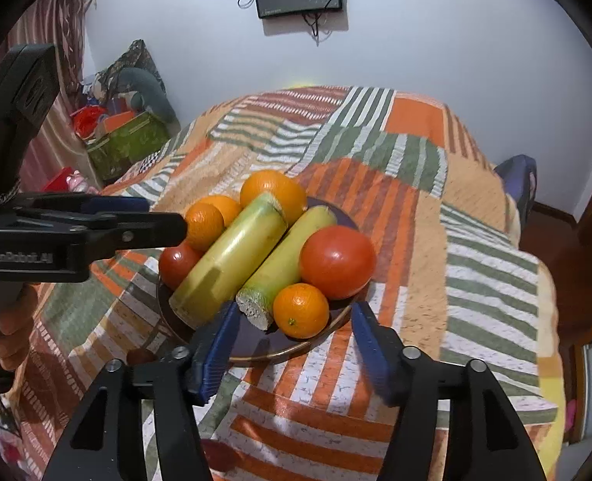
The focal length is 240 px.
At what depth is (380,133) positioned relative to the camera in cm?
35.4

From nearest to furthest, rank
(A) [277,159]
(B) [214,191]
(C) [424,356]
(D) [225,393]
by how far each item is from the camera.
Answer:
1. (C) [424,356]
2. (D) [225,393]
3. (B) [214,191]
4. (A) [277,159]

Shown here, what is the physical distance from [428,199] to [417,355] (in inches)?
10.45

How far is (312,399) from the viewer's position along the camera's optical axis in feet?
0.41

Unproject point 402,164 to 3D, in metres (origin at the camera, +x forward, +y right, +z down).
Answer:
(0.295, 0.146, -0.105)

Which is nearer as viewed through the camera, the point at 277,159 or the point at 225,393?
the point at 225,393

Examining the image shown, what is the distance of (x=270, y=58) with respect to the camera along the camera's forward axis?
96.0 cm

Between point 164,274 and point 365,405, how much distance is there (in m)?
0.18

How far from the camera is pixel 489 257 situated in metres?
0.18

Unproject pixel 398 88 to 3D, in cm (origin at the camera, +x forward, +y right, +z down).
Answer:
(91.4, 49.6, -74.1)

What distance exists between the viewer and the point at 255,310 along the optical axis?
15.7 centimetres

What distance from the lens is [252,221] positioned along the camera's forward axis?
170mm

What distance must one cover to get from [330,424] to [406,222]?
7.97 inches

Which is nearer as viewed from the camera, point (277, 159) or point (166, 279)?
point (166, 279)

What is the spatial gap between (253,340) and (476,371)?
5.46 inches

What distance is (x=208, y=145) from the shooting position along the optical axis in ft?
1.25

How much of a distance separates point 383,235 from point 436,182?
0.15 m

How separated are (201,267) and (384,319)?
0.14 metres

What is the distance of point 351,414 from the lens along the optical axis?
0.374 feet

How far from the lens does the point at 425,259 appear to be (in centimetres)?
18.9

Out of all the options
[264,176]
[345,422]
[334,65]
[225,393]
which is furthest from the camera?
[334,65]

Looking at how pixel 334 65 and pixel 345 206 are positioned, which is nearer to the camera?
pixel 345 206

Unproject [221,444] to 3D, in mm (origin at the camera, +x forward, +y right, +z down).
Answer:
(104, -47, 128)
